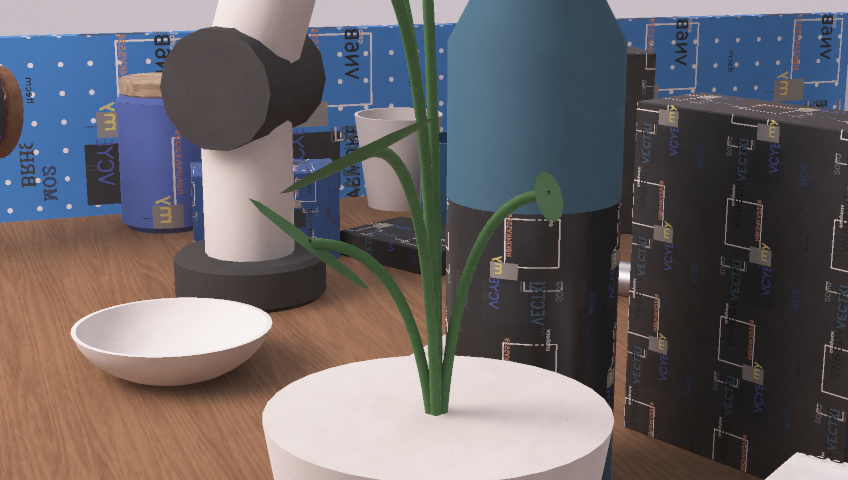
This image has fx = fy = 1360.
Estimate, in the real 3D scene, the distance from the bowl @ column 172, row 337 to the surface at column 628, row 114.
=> 50.5 centimeters.
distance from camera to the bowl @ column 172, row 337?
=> 93.4 centimeters.
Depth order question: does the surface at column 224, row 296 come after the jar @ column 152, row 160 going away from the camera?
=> Nope.
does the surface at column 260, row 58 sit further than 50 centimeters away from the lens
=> Yep.
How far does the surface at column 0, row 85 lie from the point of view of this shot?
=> 113.7 centimeters.
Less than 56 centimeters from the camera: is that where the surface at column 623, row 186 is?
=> Nope.
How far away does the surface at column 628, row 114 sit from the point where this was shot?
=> 124.1 centimeters.
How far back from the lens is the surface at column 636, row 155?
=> 76.0 centimeters.
